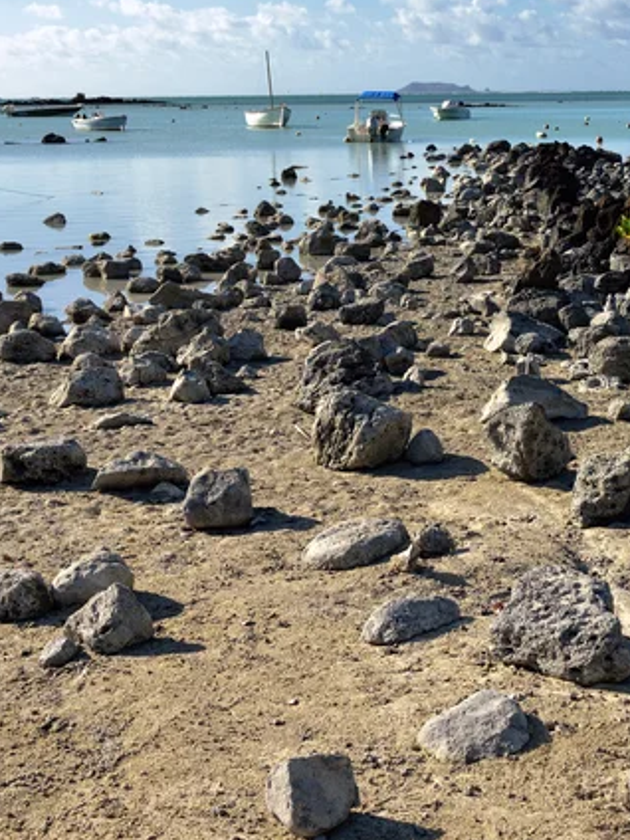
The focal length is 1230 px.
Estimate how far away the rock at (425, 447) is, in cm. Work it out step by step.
Edge pixels: (405, 454), (445, 454)
True size ≈ 26.8 cm
Size in pixels = 445 - 405 = 40 px
Depth = focal length · true size / size in pixels = 1230 · 26.8 / 40 = 824.1 cm
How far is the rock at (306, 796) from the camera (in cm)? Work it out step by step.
Edge pixels: (265, 796), (359, 796)
True size ≈ 30.8 cm
Size in pixels = 359 - 265 = 94 px
Depth = focal length · true size / size in pixels = 1230 · 30.8 / 94 = 403.0 cm
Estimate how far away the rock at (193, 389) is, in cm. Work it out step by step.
Edge pixels: (169, 393), (212, 393)
True size ≈ 35.4 cm
Size in pixels = 212 - 169 = 43 px
Depth = focal length · true size / size in pixels = 1230 · 35.4 / 43 = 1012.6 cm
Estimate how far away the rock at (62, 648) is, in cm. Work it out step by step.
Edge pixels: (39, 663), (78, 642)
True size ≈ 19.5 cm
Size in pixels = √((78 - 39)² + (663 - 642)²) = 44 px
Depth = focal length · true size / size in pixels = 1230 · 19.5 / 44 = 545.1 cm
